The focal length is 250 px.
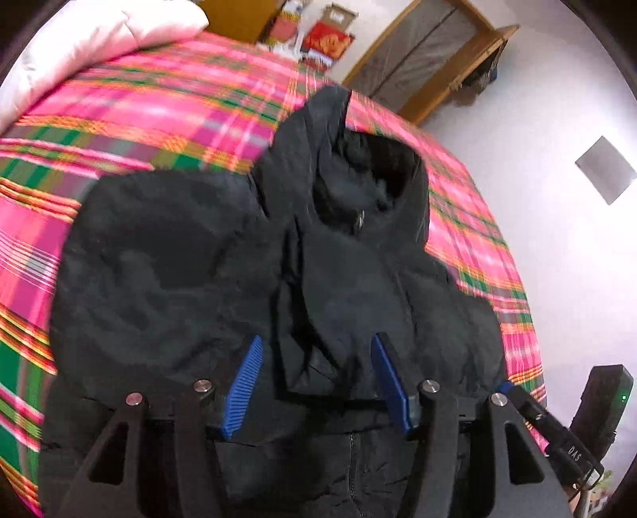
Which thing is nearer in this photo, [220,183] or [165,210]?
[165,210]

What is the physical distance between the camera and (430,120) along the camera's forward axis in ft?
6.822

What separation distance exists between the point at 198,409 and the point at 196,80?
1.828 feet

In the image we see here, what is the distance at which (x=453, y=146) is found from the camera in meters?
1.703

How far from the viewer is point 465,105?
1614 millimetres

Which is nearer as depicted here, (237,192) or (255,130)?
(237,192)

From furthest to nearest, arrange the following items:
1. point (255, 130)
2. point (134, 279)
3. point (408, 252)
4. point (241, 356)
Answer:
point (255, 130)
point (408, 252)
point (134, 279)
point (241, 356)

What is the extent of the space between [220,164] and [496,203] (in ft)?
5.436

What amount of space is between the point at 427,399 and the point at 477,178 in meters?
1.922

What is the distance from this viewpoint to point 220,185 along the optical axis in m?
0.198

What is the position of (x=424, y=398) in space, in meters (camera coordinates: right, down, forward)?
(0.036, 0.040, 0.066)

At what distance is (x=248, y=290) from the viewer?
154mm

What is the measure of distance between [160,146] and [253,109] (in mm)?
212

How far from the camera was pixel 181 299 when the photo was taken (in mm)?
132

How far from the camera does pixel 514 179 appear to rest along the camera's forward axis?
110.6 centimetres

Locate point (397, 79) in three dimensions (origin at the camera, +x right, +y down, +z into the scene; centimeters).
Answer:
(94.2, -221.9, 202.8)

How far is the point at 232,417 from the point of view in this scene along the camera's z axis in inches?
2.50
